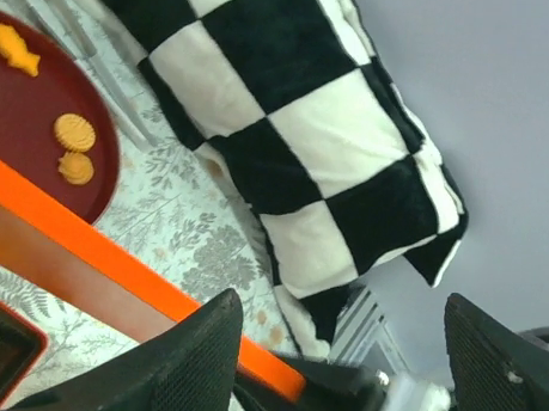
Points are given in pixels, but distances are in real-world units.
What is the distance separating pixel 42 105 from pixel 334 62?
0.380 meters

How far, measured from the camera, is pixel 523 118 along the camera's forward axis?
0.759 m

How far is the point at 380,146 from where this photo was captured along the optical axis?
763 mm

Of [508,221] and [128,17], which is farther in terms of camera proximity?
[508,221]

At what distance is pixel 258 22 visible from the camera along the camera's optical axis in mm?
719

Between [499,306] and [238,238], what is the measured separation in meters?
0.506

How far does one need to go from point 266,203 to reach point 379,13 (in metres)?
0.349

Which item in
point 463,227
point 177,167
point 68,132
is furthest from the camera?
point 463,227

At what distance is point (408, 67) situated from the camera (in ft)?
2.687

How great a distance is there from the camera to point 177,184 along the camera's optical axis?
791mm

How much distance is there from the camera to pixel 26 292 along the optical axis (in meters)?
0.589

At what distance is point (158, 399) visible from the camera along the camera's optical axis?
9.2cm

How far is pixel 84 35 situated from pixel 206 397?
2.427 feet

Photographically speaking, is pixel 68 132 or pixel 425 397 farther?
pixel 68 132

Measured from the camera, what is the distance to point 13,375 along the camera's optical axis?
52.1 centimetres

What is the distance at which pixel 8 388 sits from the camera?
51.4 centimetres

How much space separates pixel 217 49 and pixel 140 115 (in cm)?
15.4

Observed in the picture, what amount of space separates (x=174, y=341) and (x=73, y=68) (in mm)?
675

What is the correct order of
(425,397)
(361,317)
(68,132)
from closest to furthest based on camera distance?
1. (425,397)
2. (68,132)
3. (361,317)

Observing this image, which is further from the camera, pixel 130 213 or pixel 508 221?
pixel 508 221

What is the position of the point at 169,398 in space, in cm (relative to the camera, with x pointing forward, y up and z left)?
(9.7, -3.6, 1.9)

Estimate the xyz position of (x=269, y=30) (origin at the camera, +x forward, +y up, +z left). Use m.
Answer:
(0.721, 0.238, 0.003)

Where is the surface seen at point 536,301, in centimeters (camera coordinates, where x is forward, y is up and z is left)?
(88.0, -17.7, -48.2)
